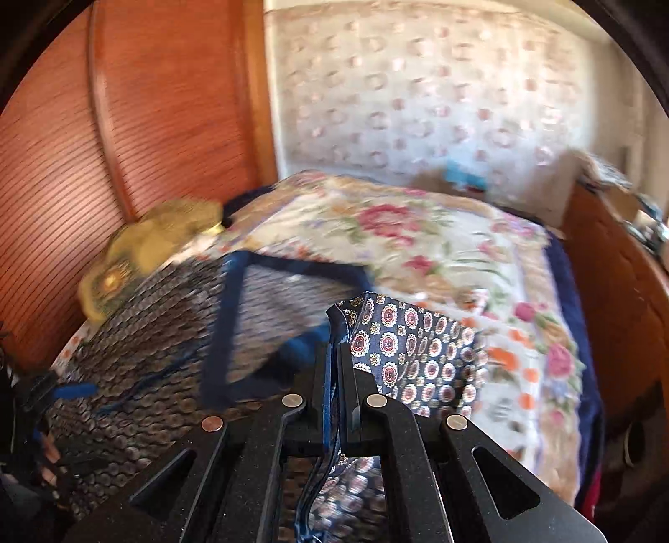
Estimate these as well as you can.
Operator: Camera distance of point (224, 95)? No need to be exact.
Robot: 0.8 m
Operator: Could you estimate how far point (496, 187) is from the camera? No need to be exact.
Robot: 1.4 m
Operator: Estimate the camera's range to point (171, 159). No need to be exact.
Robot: 0.7 m
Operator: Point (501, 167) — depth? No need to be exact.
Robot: 1.3 m
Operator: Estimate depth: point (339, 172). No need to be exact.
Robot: 1.9 m
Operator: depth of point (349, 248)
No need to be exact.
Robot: 0.8 m
